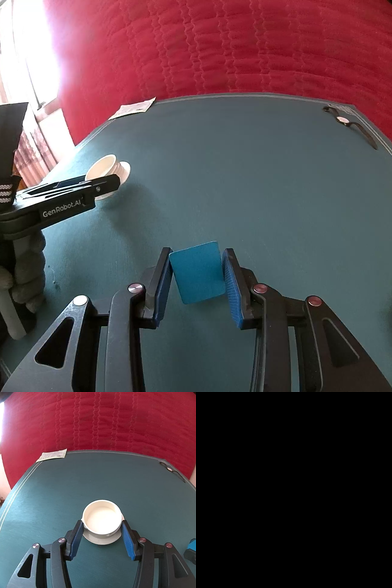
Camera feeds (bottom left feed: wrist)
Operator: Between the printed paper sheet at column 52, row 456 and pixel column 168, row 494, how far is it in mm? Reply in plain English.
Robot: approx 484 mm
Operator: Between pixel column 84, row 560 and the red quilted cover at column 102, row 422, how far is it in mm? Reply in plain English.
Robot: approx 539 mm
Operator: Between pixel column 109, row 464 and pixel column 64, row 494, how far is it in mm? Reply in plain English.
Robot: approx 199 mm
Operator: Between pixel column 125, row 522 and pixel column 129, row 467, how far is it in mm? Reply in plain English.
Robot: approx 259 mm
